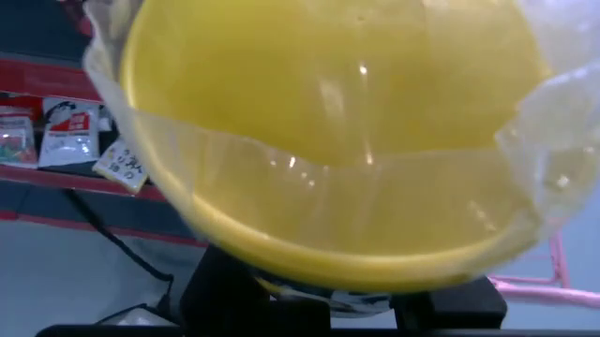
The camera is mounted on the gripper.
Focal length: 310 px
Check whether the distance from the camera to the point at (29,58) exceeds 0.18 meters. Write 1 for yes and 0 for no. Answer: 1
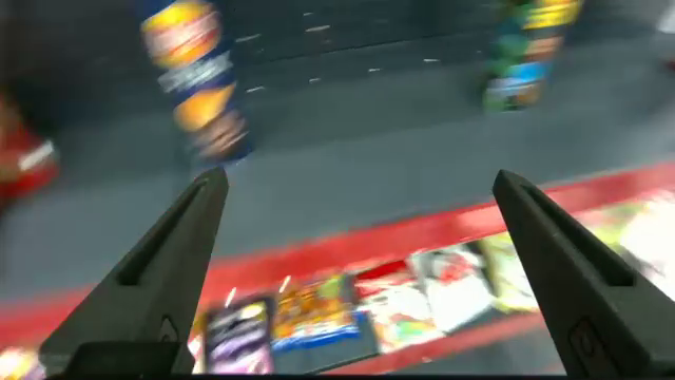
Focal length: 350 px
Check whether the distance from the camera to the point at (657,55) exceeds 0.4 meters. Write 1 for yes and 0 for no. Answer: 1
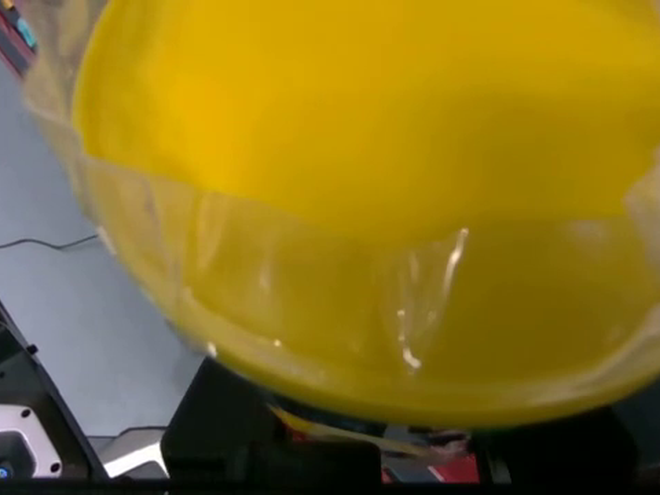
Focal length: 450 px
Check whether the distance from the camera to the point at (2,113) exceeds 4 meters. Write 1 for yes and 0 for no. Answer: 0
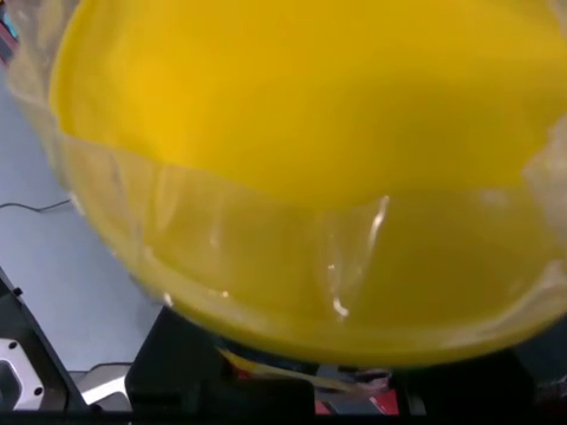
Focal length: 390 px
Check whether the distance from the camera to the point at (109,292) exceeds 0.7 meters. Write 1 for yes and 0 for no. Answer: 1
